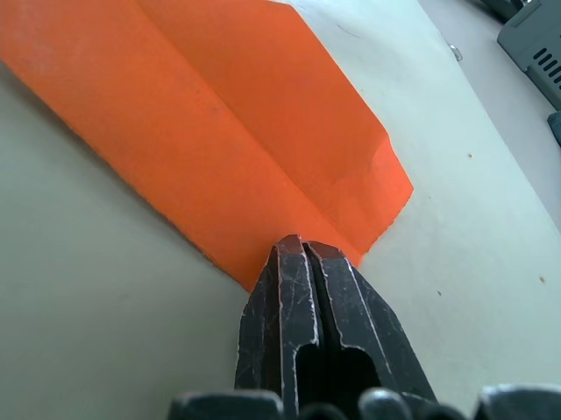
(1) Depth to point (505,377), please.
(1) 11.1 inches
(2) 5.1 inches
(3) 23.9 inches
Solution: 2
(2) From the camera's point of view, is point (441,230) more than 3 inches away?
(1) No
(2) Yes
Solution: 2
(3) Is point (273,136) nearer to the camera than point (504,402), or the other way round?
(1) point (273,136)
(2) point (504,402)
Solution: 2
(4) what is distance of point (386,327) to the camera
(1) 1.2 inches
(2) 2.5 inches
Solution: 2
